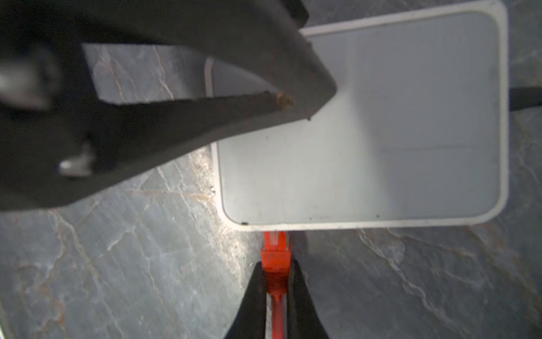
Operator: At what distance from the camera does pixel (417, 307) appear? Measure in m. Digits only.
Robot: 0.09
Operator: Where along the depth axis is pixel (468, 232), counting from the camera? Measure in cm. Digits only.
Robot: 9
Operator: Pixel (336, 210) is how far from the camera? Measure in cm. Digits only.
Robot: 9
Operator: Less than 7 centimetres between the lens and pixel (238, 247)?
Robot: no
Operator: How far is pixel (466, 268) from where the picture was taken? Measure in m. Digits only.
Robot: 0.09
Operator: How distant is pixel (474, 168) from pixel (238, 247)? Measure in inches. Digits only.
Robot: 5
